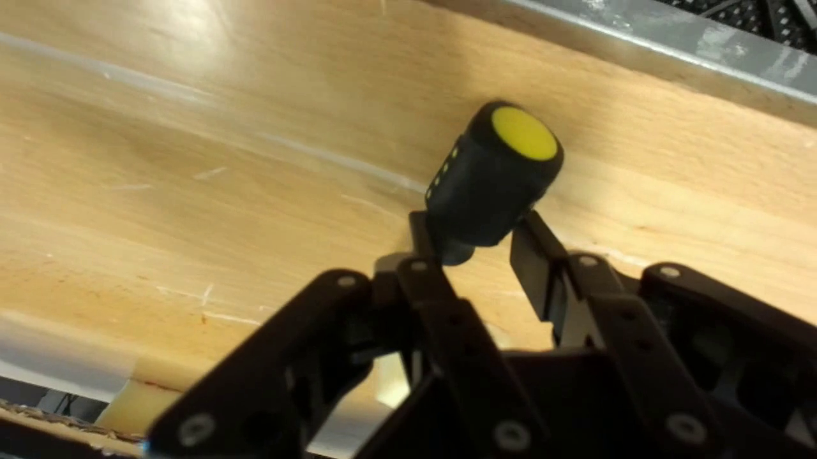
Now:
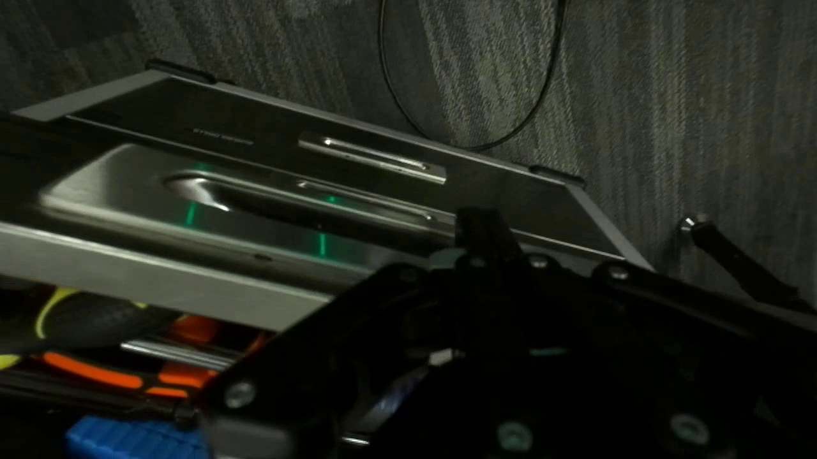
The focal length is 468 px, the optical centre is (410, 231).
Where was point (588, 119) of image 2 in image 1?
out of view
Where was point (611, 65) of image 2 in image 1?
out of view
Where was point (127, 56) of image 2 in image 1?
out of view
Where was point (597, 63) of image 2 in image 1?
out of view
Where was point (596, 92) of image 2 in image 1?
out of view
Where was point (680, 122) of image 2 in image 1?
out of view
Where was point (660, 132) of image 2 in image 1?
out of view
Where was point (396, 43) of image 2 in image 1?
out of view
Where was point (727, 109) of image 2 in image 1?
out of view
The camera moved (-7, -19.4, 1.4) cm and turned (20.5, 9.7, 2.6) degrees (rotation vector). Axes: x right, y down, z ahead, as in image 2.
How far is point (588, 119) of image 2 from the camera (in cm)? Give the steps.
Match in image 1: out of view, so can't triangulate
Depth ≈ 101.0 cm
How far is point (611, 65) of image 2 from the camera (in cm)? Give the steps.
Match in image 1: out of view, so can't triangulate
Depth ≈ 96.7 cm
